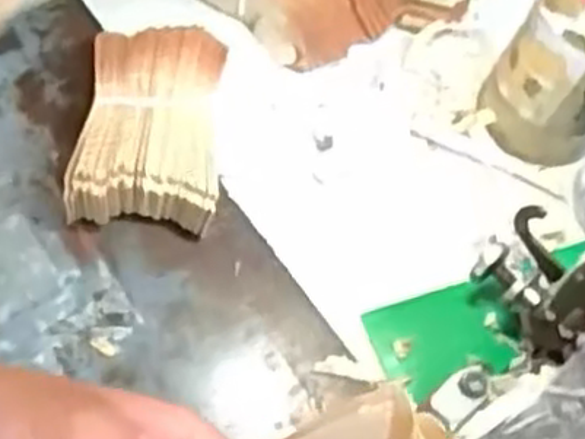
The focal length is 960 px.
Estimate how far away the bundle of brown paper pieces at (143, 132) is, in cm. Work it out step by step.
Opposite edges: (194, 27), (194, 237)
Actual size ~ 11.4 cm
Size in pixels = 237 - 27 = 210 px
Depth = focal length * actual size / size in pixels = 960 * 11.4 / 210 = 52.1 cm
